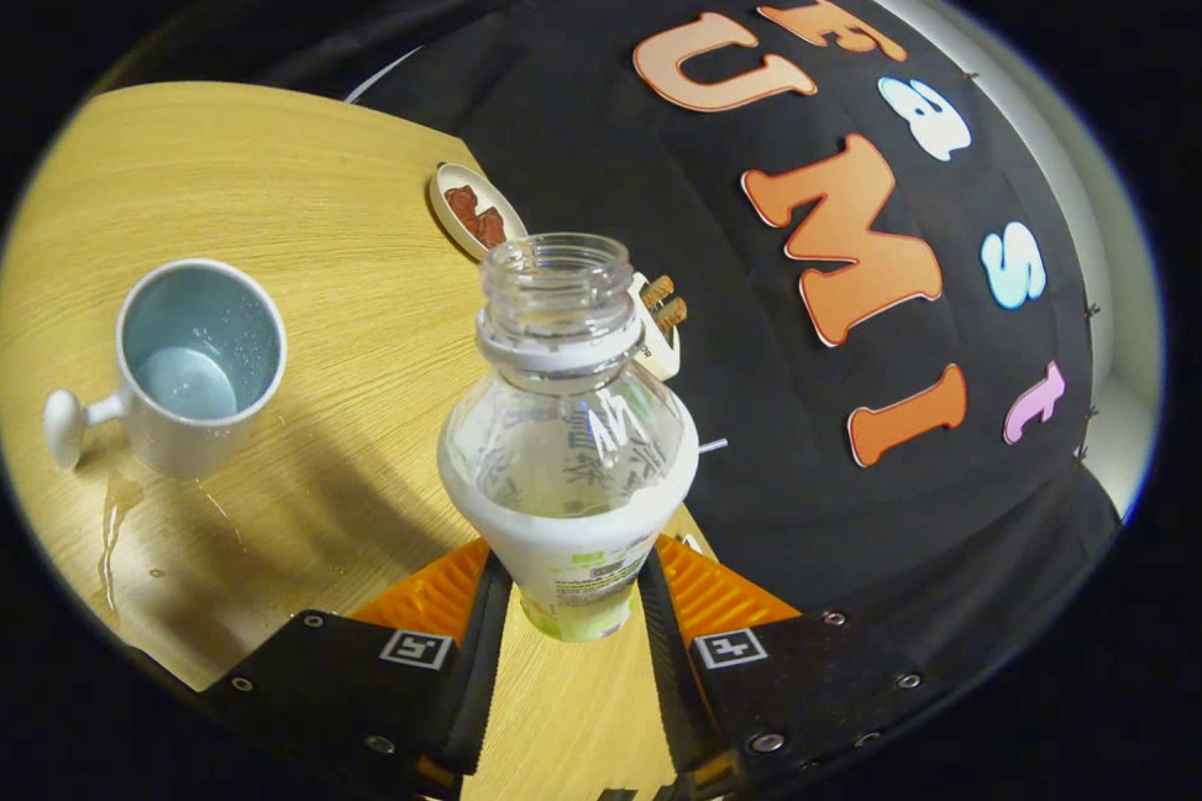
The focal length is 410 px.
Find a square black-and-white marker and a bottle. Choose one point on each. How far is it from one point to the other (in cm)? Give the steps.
Square black-and-white marker: at (733, 648), depth ≈ 6.3 cm
Bottle: at (568, 438), depth ≈ 7.9 cm
Gap across the image ≈ 6.5 cm
Depth gap = 7.9 - 6.3 = 1.6 cm
Straight-line distance = √(gap across the image² + depth gap²) = √(6.5² + 1.6²) = 6.7 cm
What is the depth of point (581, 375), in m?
0.074
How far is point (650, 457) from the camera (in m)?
0.083
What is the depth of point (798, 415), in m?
0.650
